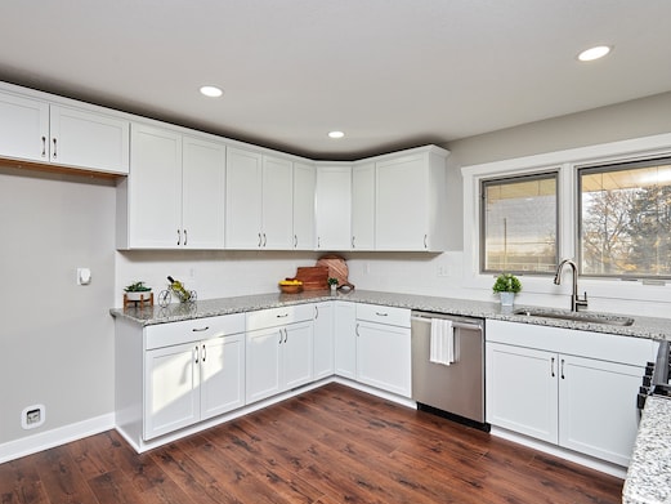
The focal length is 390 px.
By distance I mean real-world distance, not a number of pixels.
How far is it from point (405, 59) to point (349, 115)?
90cm

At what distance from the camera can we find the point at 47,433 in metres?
2.62

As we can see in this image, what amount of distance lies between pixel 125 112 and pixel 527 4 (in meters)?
2.59

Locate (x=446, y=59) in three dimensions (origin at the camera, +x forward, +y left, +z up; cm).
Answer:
(215, -62, 107)

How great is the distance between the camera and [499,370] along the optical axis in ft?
9.12

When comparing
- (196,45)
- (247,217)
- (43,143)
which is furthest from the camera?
(247,217)

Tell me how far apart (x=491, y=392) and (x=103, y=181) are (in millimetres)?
3249

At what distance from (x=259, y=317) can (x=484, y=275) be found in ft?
6.71

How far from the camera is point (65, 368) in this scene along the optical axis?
2710 mm

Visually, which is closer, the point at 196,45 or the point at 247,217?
the point at 196,45

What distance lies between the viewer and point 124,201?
9.12ft

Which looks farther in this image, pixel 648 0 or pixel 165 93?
pixel 165 93

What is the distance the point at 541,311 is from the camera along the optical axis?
3.01 m

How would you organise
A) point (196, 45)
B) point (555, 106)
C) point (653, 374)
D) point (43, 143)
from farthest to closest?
point (555, 106) > point (43, 143) > point (196, 45) > point (653, 374)

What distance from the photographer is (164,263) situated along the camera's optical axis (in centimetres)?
323

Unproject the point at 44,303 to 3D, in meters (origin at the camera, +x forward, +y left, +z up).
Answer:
(2.61, 1.99, -0.35)

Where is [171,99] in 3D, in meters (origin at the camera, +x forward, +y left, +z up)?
(2.67, 1.15, 1.07)

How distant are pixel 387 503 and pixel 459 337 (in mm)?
1288

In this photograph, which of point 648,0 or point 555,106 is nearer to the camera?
point 648,0

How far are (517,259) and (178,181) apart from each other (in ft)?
9.52

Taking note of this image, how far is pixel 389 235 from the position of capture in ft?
12.6

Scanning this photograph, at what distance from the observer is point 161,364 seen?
257 cm

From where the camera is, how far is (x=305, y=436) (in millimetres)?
2802
